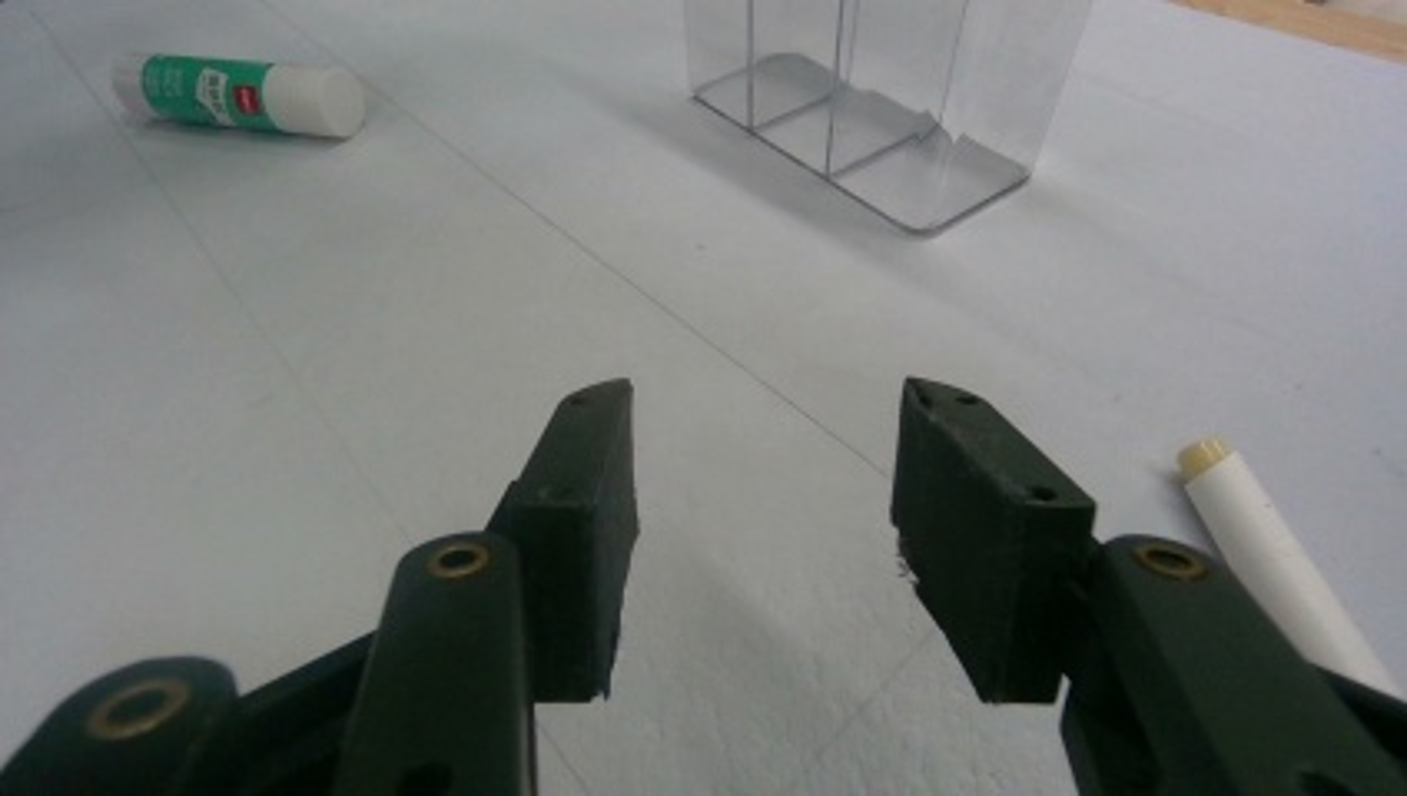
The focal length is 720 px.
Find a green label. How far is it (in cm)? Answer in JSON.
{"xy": [204, 91], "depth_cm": 27.4}
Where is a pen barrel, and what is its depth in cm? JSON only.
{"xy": [1252, 538], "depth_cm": 14.5}
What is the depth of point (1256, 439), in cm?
17.1
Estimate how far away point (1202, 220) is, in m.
0.225
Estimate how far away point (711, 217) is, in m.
0.238
